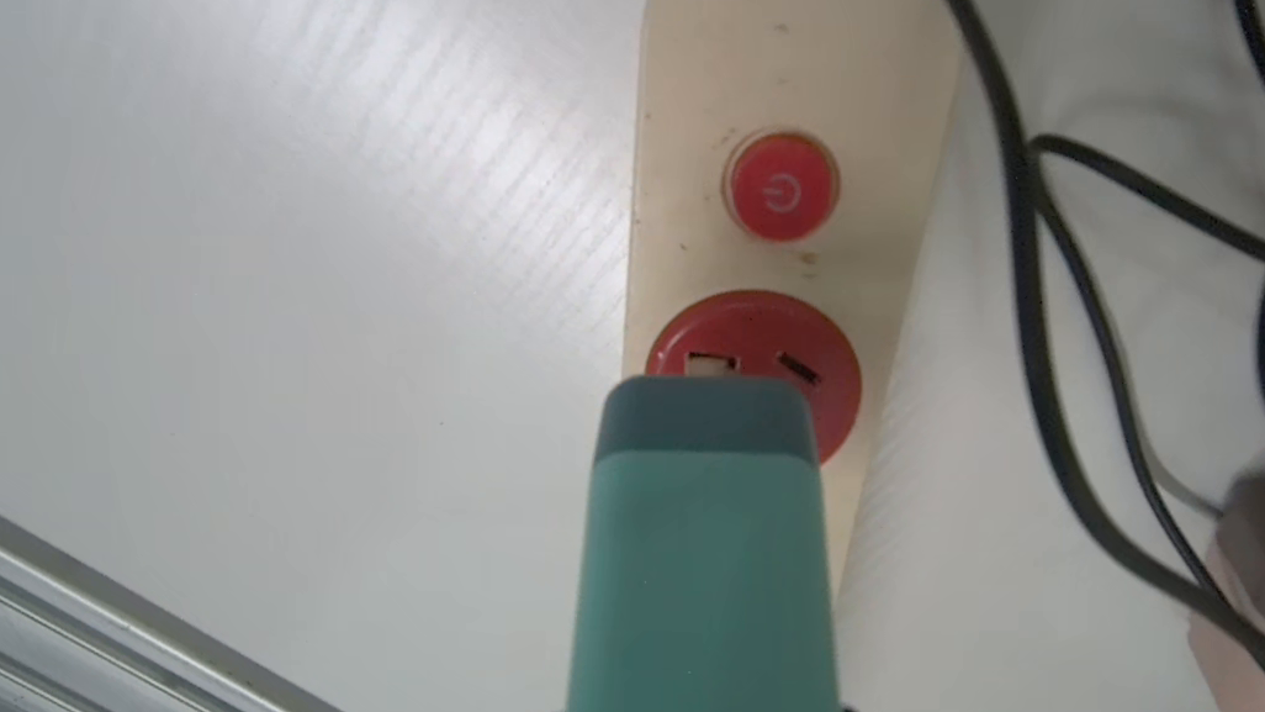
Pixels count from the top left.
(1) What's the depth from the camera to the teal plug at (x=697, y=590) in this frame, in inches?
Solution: 3.1
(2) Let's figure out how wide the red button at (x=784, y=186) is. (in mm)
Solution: 17
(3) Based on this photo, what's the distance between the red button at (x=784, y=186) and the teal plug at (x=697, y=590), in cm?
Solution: 6.2
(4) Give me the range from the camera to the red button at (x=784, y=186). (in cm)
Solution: 12.3
